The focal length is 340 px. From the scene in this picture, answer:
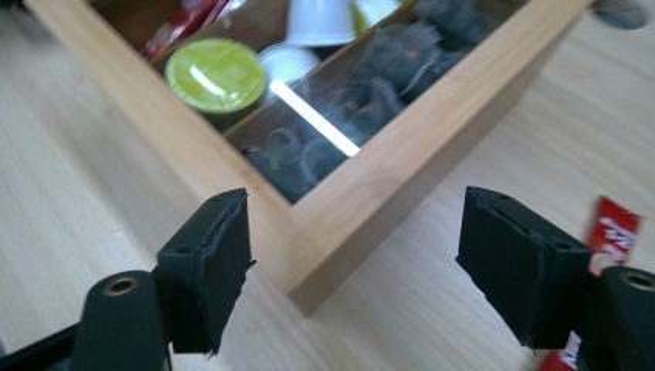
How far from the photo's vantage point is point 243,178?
133mm

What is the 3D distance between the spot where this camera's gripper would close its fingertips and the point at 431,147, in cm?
5.3

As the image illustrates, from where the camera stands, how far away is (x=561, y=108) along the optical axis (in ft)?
0.844

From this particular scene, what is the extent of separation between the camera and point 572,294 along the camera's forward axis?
6.7 cm

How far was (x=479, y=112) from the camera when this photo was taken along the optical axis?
155 mm

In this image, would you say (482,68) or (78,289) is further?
(78,289)

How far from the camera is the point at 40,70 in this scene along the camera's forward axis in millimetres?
286

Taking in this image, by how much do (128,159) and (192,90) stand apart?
104 mm

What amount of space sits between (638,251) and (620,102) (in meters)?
0.122

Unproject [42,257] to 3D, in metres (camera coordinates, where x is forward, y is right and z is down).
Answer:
(0.212, -0.181, 0.045)

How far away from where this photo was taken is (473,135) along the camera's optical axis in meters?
0.200

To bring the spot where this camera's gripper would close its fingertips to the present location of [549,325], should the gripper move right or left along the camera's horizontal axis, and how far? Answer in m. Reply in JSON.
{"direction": "right", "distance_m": 0.038}

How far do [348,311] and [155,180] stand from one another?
6.27 inches

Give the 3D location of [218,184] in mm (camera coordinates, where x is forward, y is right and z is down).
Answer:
(129, -41, -1)

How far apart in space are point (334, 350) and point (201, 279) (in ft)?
0.471

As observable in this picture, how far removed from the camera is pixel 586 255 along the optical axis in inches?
2.54

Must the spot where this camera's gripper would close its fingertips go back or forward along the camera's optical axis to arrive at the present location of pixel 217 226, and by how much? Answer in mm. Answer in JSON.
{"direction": "back", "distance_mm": 36}

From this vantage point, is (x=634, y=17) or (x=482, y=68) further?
(x=634, y=17)

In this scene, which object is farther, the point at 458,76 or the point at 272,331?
the point at 272,331

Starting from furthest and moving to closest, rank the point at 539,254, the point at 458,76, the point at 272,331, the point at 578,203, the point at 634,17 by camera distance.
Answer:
the point at 634,17 → the point at 578,203 → the point at 272,331 → the point at 458,76 → the point at 539,254

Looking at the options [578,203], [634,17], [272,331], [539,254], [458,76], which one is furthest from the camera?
[634,17]

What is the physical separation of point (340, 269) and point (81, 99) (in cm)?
25.4

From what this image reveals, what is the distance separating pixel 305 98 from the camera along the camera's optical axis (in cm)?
18.6

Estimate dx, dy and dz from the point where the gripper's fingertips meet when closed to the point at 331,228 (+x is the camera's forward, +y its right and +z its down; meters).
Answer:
(0.015, -0.007, 0.007)

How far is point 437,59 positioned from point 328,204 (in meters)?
0.117

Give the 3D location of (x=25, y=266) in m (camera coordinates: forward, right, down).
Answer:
(0.210, -0.189, 0.050)

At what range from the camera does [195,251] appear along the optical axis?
66 mm
